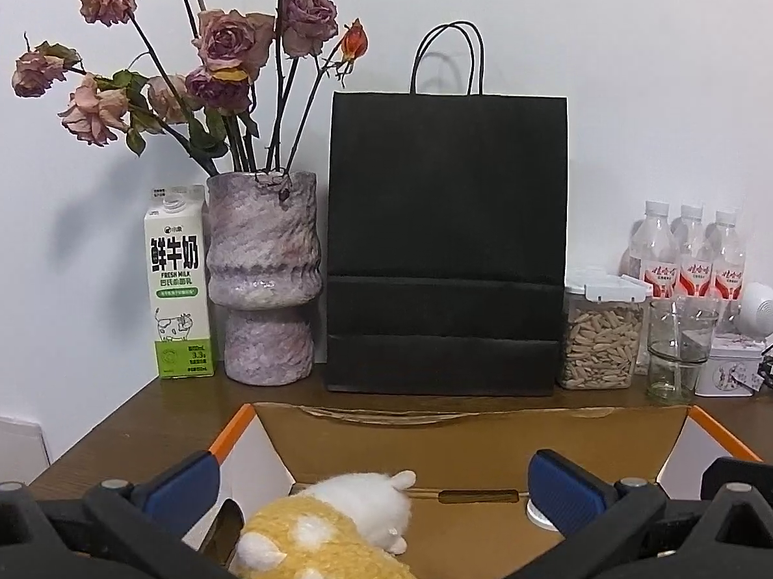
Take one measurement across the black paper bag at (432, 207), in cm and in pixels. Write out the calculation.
Physical size ~ 25.4 cm
Endpoints: (329, 205), (566, 210)
Size in pixels = sqrt((566 - 329)**2 + (210 - 205)**2) = 237 px
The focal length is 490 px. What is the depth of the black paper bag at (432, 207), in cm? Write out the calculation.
Distance = focal length * physical size / size in pixels = 490 * 25.4 / 237 = 52.5 cm
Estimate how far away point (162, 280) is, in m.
0.549
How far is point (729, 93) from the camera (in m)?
0.511
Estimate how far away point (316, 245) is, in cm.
55.5
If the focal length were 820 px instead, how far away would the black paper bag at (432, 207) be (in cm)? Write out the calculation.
Distance = focal length * physical size / size in pixels = 820 * 25.4 / 237 = 87.9 cm
